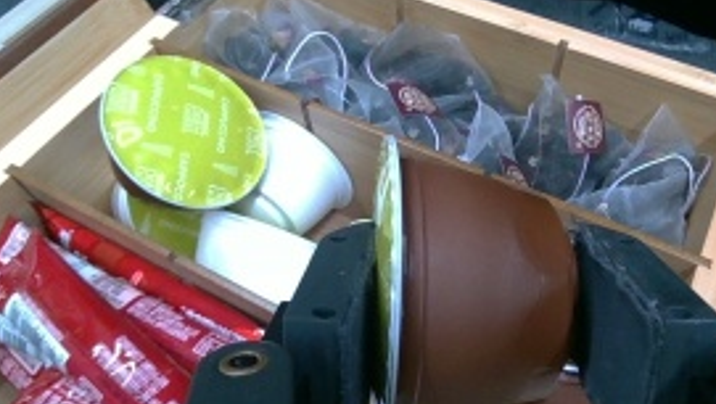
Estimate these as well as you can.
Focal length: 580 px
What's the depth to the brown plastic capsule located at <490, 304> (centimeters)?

Around 8.6 centimeters

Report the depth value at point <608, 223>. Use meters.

Around 0.170 meters

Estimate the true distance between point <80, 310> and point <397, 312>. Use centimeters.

Around 11.7 centimeters

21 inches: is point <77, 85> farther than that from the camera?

No

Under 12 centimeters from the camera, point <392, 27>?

No

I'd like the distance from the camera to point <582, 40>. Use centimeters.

Around 21.4 centimeters

